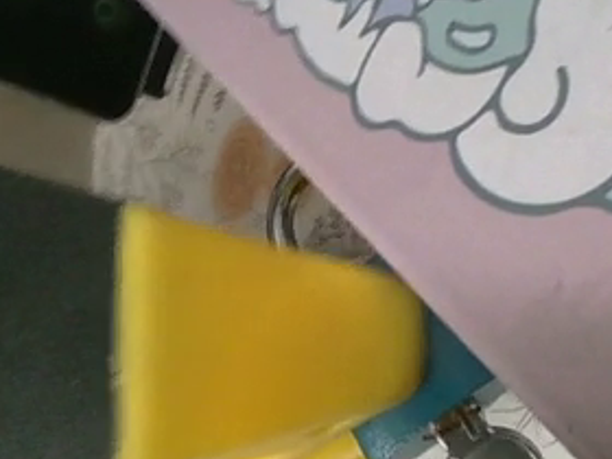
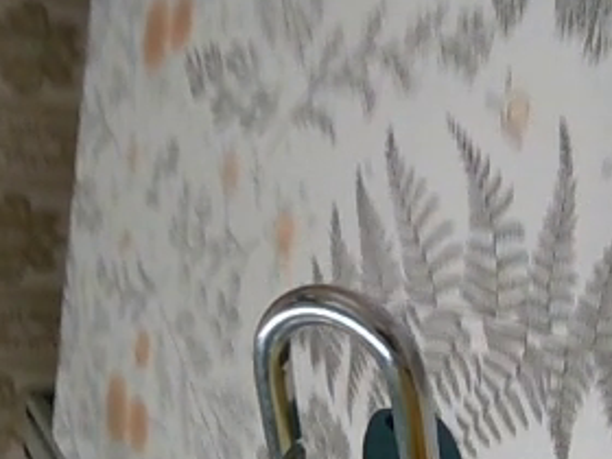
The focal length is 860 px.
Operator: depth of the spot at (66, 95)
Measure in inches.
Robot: 26.5
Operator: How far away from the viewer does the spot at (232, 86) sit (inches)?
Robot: 14.3
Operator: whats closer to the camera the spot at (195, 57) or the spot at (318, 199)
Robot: spot at (318, 199)
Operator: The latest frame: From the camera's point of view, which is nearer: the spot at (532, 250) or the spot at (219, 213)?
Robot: spot at (532, 250)
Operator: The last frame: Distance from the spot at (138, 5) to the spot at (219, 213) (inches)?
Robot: 7.0
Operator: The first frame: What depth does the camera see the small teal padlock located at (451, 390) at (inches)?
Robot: 4.2
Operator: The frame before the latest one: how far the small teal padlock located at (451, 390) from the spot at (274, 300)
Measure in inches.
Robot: 1.0
